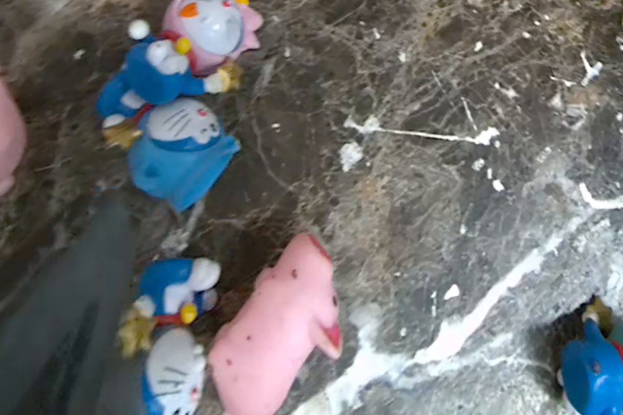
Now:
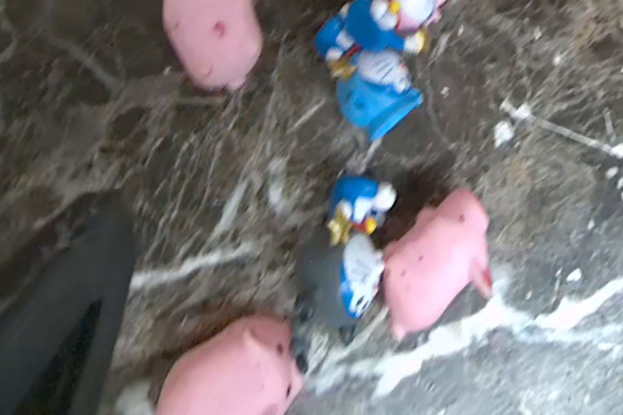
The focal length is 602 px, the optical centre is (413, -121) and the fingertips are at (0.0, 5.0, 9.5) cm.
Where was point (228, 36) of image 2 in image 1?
out of view
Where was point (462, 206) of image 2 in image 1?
[296, 259]
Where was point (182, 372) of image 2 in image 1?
out of view
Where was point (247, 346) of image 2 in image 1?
out of view
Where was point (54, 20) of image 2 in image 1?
out of view
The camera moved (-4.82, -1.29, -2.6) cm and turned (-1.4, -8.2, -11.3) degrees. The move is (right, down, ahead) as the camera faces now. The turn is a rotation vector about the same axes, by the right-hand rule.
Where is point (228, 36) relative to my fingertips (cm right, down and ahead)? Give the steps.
Same point in image 1: out of view, so can't triangulate
Depth by eye ~ 22.4 cm
Right of the camera ~ -6.9 cm
Down from the camera ~ 5.5 cm
Offset = (right, down, depth) - fingertips = (-6.9, 5.5, 22.4) - (0.0, 5.0, 9.5) = (-6.9, 0.5, 12.9) cm
Between the fingers? no
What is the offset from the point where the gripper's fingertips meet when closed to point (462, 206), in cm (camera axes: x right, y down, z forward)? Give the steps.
Same point in image 1: (296, 259)
Lens distortion: small
Without the rotation = (296, 259) rotated by (1.4, 8.2, 11.3) degrees = (317, 209)
Parallax in x = 317 - 462 = -145 px
Pixels from centre = 317 - 413 = -96 px
Depth = (focal length * move right - pixels from centre * move ahead) / parallax = (602 * (-4.82) - (-96) * (-2.6)) / (-145) = (-2901.64 - 249.6) / (-145) = -3151.24 / (-145) = 21.7 cm
Right of the camera ~ 1.8 cm
Down from the camera ~ 11.1 cm
Offset = (right, down, depth) - fingertips = (1.8, 11.1, 21.7) - (0.0, 5.0, 9.5) = (1.8, 6.1, 12.2) cm
Between the fingers? no
